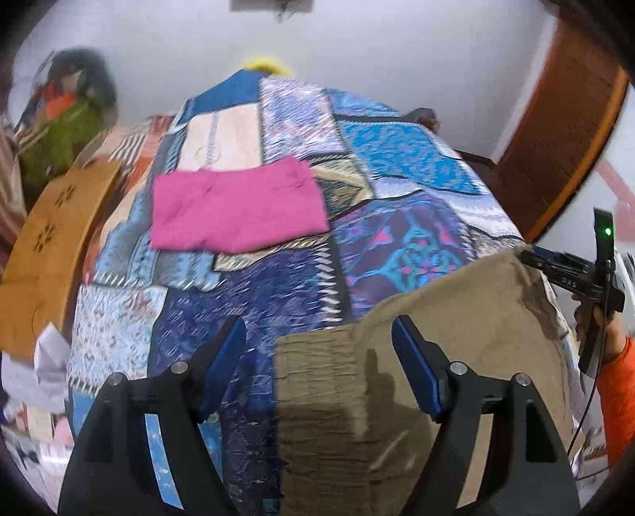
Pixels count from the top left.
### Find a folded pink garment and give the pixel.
<234, 206>

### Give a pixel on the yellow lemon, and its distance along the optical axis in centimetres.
No yellow lemon in view

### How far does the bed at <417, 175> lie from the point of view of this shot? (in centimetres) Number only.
40.1

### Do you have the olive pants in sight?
Yes

